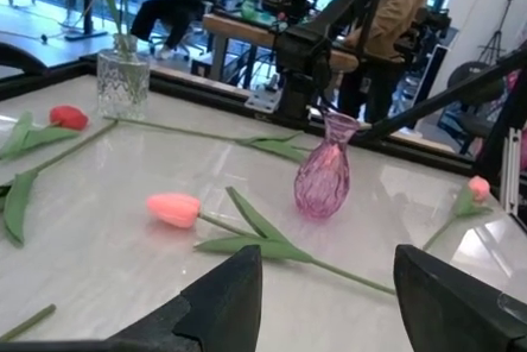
[INFO] true width of the pink tulip at (175, 207): 2.6 centimeters
[INFO] true length of the pink tulip at (175, 207): 4.4 centimeters
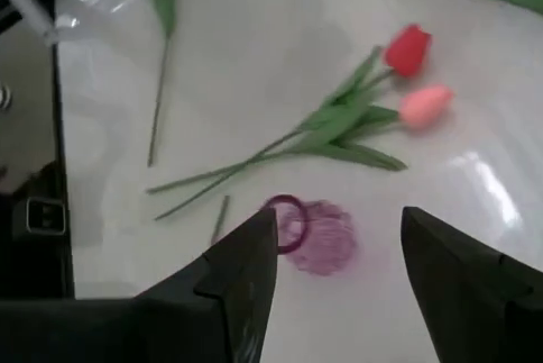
[INFO] true width of the red tulip at (406, 50): 4.1 centimeters
